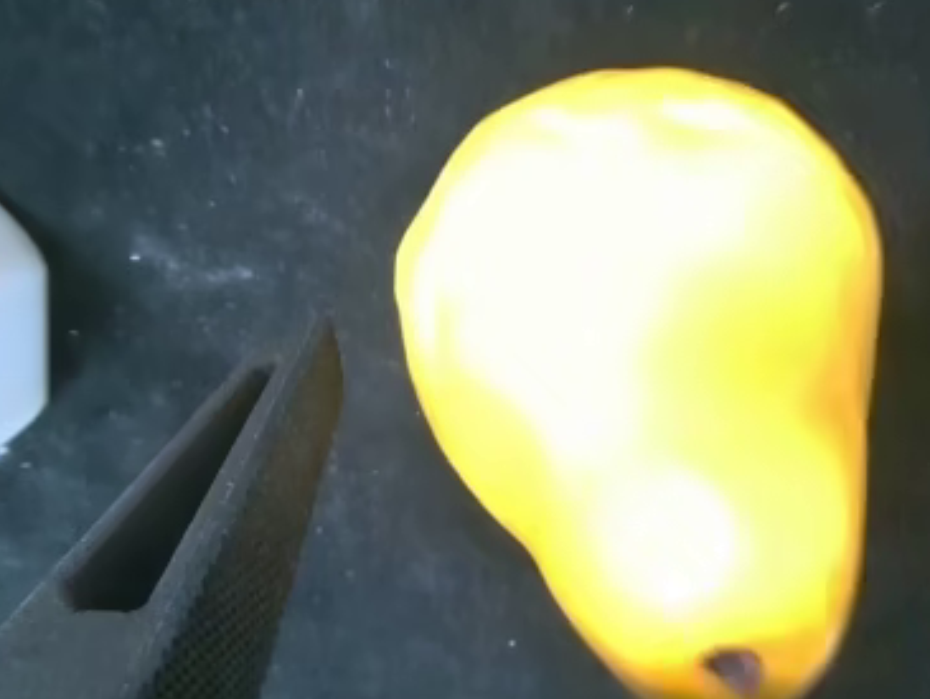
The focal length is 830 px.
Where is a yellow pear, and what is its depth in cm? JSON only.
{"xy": [644, 367], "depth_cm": 8.2}
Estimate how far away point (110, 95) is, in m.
0.132
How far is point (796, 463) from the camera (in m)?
0.081
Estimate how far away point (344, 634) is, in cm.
17.9
